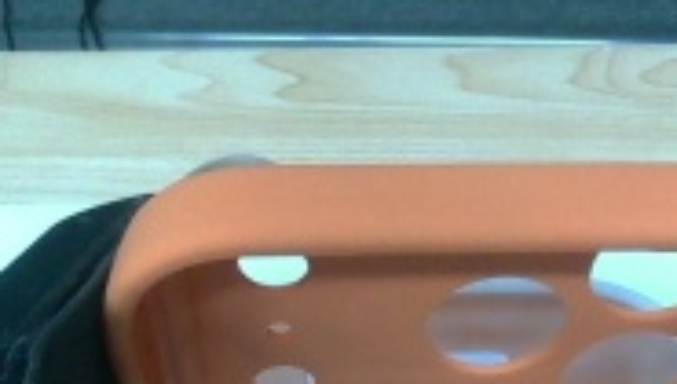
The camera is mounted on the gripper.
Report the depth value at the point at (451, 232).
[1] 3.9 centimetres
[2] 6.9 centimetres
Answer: 2
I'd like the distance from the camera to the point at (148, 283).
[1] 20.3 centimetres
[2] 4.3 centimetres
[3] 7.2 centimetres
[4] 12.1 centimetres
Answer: 3
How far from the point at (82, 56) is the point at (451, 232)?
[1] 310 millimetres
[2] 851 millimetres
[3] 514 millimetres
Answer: 1
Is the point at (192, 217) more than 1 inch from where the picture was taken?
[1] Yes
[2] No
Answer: 1
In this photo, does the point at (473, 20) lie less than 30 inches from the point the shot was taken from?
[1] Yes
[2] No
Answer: 2
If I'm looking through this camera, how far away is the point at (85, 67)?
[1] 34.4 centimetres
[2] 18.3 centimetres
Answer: 1
